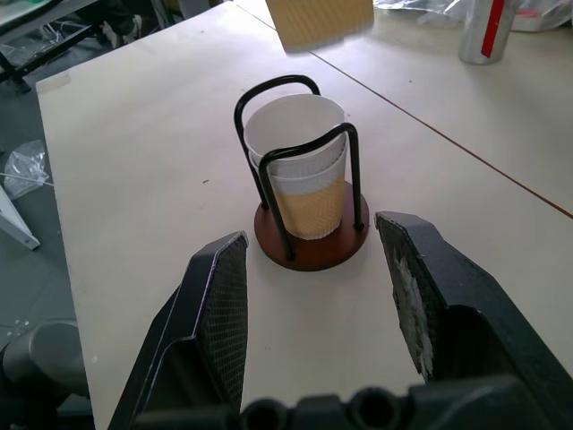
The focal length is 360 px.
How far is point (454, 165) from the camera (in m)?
0.337
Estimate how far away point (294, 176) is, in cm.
23.2
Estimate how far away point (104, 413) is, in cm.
24.5
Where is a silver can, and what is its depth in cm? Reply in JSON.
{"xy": [483, 30], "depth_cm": 40.4}
